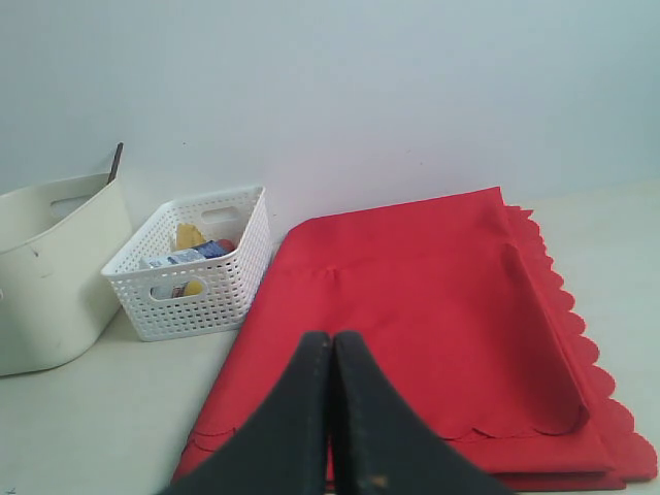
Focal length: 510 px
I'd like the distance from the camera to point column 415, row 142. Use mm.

~655 millimeters

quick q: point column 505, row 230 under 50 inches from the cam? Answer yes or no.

yes

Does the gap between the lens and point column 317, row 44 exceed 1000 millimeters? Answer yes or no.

no

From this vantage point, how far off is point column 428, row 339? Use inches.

~17.7 inches

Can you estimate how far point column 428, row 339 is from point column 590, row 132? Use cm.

~37.9 centimeters

